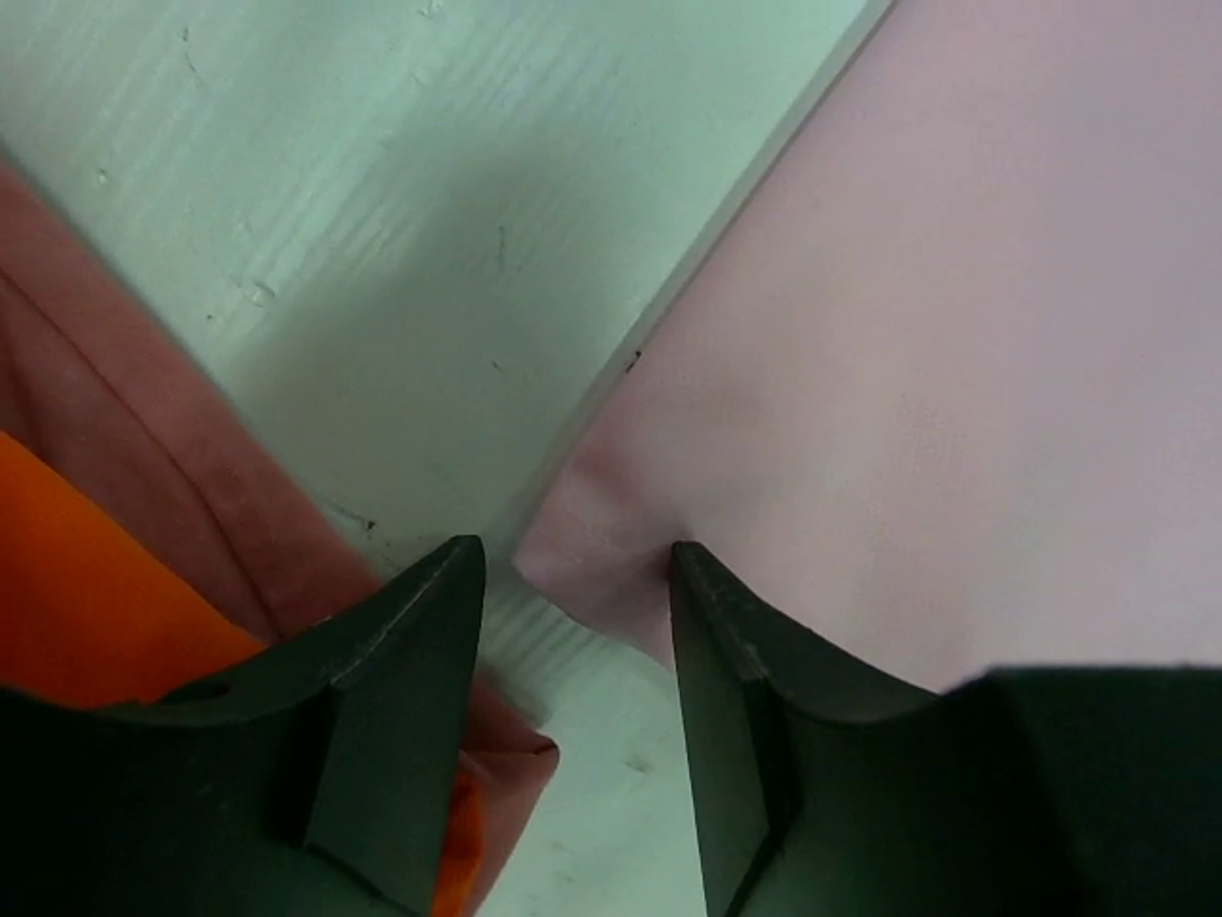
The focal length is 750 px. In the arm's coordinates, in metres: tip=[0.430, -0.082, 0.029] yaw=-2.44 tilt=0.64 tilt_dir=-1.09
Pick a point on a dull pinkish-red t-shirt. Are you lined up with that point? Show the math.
Dull pinkish-red t-shirt: at (172, 438)
Where the gripper would land if lowered straight down: (572, 546)
Error right in the picture ≈ -0.070 m
Error up in the picture ≈ 0.027 m
Picture right, in the arm's axes = (cos(yaw), sin(yaw)) = (cos(-2.44), sin(-2.44)) = (-0.764, -0.645)
Picture up, in the arm's axes = (-sin(yaw), cos(yaw)) = (0.645, -0.764)
Move = error right × picture right + error up × picture up = -0.070 × (-0.764, -0.645) + 0.027 × (0.645, -0.764) = (0.071, 0.025) m
Target = tip + move = (0.430, -0.082) + (0.071, 0.025) = (0.501, -0.057) m
Length of the move = √(0.071² + 0.025²) = 0.075 m
Lined up (within 0.02 m)? 0.075 ≥ 0.02, so no
